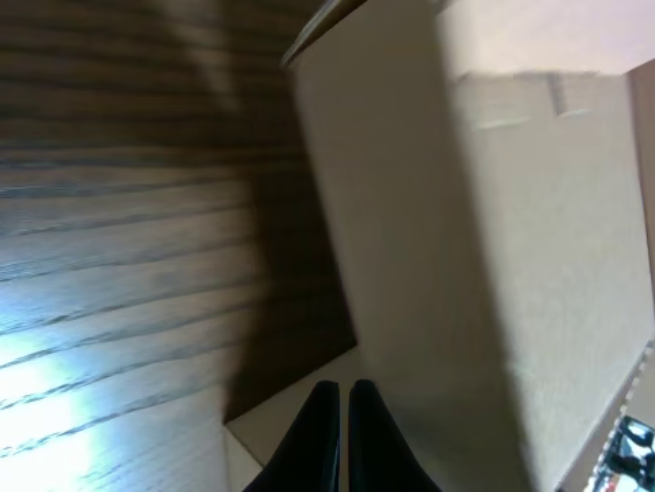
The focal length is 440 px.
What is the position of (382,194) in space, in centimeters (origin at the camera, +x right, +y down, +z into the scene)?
(1.2, -1.1, 9.8)

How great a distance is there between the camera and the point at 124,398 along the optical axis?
134 millimetres

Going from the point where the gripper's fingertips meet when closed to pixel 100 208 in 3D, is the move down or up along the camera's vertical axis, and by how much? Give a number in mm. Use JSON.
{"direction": "up", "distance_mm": 43}

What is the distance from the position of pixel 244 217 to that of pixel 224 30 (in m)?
0.055

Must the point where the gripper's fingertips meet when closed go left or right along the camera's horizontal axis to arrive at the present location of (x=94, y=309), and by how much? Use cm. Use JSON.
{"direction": "left", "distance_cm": 6.4}

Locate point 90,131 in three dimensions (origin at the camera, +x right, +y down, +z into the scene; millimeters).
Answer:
(-55, -27, 105)

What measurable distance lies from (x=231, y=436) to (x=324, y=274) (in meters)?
0.070

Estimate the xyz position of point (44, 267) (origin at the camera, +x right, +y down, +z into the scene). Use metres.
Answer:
(-0.067, 0.005, 0.107)

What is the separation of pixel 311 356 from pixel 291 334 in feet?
0.066

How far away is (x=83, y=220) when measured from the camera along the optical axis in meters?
0.110

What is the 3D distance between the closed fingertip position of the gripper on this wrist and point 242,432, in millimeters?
80

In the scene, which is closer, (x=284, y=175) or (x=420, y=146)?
(x=420, y=146)

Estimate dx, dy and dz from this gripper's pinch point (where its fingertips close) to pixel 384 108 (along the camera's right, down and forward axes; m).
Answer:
(0.009, -0.061, -0.006)

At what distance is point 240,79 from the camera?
128 millimetres

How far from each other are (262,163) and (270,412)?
9.4 cm

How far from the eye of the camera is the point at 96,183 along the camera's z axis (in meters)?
0.109

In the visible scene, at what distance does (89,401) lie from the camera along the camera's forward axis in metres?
0.126

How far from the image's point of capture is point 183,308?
0.138 m

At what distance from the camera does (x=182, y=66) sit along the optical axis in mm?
115

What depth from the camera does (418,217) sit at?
9.4 cm

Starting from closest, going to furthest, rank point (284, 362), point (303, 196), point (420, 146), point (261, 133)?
point (420, 146) → point (261, 133) → point (303, 196) → point (284, 362)

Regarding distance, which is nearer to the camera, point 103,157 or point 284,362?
point 103,157

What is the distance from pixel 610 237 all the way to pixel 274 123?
143 millimetres

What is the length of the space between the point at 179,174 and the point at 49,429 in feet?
0.253

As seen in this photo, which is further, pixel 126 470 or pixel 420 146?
pixel 126 470

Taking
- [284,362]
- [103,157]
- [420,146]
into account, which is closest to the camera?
[420,146]

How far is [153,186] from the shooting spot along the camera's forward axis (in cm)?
12.0
